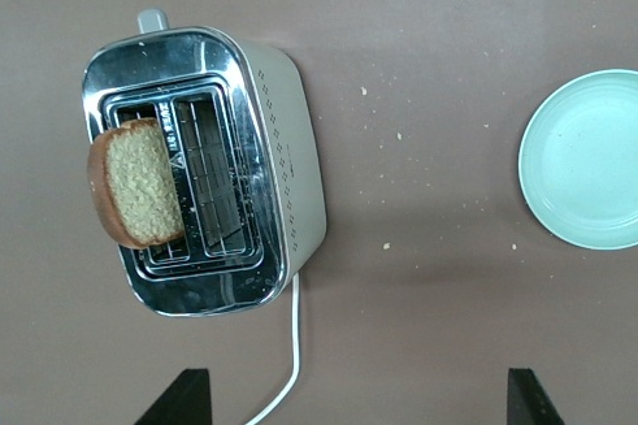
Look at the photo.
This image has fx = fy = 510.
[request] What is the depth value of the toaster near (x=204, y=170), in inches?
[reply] 17.5
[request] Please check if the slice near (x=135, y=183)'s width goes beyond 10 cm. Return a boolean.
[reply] false
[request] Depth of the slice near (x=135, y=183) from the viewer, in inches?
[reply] 16.2
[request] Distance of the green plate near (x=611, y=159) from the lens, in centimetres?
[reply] 56.4
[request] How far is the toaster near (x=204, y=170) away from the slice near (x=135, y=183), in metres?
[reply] 0.057
